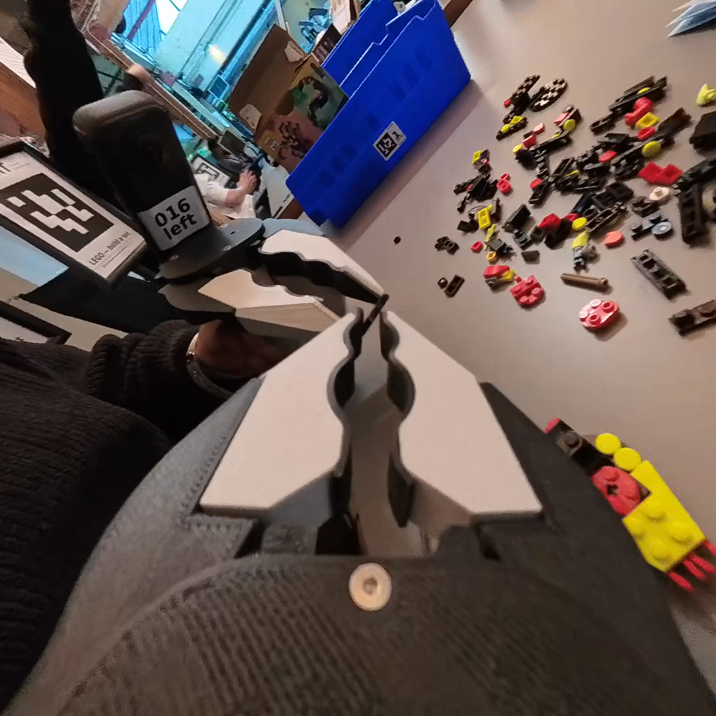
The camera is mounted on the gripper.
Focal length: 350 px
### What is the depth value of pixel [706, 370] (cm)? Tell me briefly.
Roughly 13 cm from the viewpoint.

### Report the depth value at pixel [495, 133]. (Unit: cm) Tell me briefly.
About 33 cm from the camera.

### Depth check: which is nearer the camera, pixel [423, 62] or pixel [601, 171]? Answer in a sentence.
Pixel [601, 171] is nearer.

